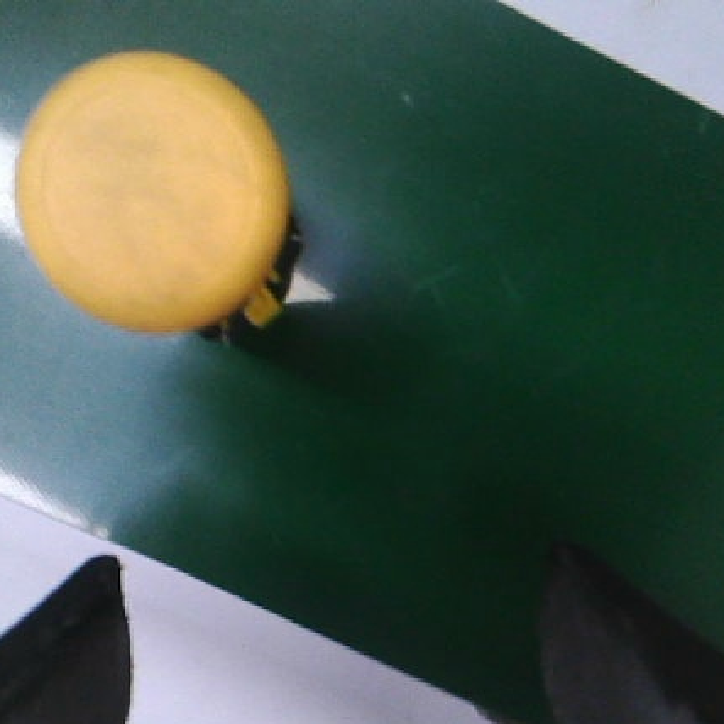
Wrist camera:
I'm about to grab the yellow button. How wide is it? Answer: About 1.3 in.
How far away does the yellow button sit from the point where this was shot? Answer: About 3.8 in.
